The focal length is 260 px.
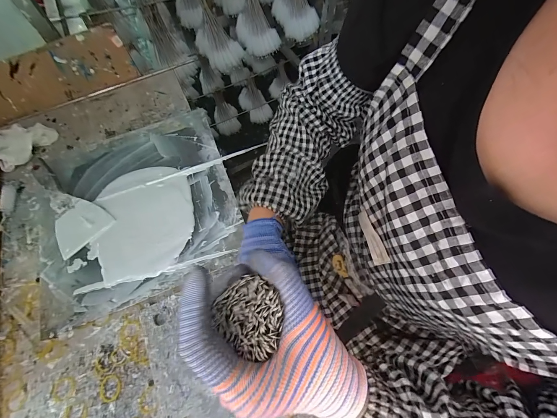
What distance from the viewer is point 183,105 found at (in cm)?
57.8

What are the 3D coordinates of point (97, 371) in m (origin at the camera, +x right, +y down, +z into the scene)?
(-0.254, 0.227, 0.369)

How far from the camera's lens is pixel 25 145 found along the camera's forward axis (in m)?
0.51

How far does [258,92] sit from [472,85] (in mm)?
1183

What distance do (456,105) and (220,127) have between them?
1107 millimetres

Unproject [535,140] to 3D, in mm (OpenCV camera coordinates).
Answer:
(159, -42, 163)

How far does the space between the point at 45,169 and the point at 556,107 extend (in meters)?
0.66

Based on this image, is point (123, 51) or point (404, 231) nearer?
point (404, 231)

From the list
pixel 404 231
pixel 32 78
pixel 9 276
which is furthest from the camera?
pixel 32 78

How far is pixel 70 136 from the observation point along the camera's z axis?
550 millimetres

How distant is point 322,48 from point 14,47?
4.772ft

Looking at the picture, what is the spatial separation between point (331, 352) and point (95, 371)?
37.1cm

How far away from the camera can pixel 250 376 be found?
0.16 metres

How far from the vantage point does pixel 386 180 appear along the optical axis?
0.25 metres

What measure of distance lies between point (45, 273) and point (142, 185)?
0.659 feet

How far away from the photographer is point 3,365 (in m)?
0.37

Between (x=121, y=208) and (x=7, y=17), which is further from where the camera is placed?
(x=7, y=17)

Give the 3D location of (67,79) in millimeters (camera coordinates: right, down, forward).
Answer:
(-441, -271, 552)

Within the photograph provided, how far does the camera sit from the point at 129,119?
0.56 metres

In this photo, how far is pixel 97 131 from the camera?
55.2 centimetres

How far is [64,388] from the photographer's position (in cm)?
36.2

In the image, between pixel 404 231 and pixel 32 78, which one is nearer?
pixel 404 231

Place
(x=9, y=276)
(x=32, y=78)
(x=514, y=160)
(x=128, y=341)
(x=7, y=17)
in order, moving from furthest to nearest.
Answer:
(x=7, y=17)
(x=32, y=78)
(x=9, y=276)
(x=128, y=341)
(x=514, y=160)
